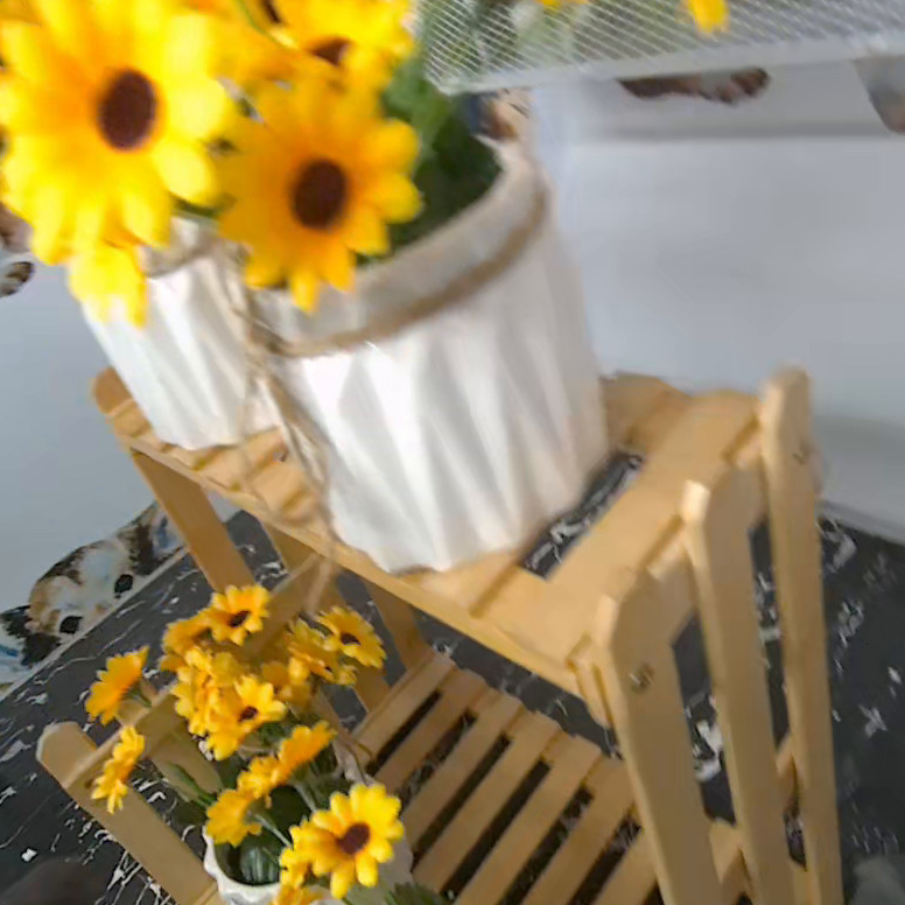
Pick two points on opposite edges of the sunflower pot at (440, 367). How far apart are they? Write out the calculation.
Actual size ≈ 7.9 cm
Opposite edges: (399, 252), (513, 546)
Size in the image = √((513 - 399)² + (546 - 252)²) = 315 px
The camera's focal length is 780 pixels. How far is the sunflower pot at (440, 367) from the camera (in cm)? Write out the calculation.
Distance from the camera = focal length · actual size / size in the image = 780 · 7.9 / 315 = 19.6 cm
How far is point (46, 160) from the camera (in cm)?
11.7
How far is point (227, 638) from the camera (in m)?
0.39
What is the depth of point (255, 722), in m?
0.35
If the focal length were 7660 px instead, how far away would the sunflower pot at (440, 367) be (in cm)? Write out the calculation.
Distance from the camera = focal length · actual size / size in the image = 7660 · 7.9 / 315 = 192.1 cm
